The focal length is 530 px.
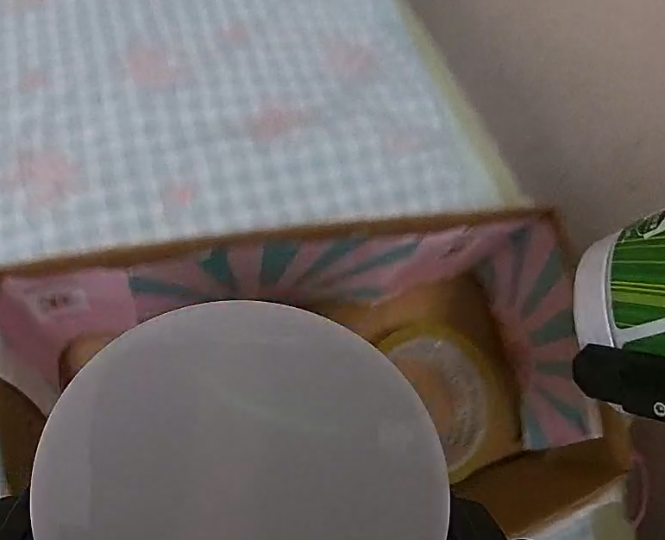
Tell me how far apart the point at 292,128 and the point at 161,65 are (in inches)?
4.86

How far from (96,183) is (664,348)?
36.1 cm

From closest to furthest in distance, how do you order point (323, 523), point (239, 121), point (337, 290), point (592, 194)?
point (323, 523) → point (337, 290) → point (239, 121) → point (592, 194)

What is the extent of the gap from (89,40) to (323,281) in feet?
0.99

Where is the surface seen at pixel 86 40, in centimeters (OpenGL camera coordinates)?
(-20.4, 20.8, -39.7)

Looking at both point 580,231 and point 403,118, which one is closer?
point 403,118

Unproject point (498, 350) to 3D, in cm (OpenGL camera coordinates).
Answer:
(12.2, -5.5, -37.0)

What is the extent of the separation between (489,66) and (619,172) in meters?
0.22

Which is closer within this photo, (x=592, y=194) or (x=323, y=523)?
(x=323, y=523)

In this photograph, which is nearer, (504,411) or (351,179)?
(504,411)

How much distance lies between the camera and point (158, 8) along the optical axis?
43.3 centimetres

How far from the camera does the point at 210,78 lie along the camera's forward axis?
41.6 cm

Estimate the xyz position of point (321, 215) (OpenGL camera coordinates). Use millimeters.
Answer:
(-8, 41, -395)

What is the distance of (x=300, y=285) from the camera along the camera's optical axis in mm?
307

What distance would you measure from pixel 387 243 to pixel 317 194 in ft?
0.42

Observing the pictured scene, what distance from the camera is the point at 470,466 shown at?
0.34 meters

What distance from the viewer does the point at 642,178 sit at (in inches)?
18.24

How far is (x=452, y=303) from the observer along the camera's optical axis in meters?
0.37

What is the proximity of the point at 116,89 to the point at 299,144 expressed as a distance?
0.15 meters

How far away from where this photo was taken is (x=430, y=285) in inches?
14.49

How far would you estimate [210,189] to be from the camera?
14.79 inches

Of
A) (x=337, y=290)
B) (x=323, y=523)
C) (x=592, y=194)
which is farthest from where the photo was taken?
(x=592, y=194)

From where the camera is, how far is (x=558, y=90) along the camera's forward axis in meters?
0.53
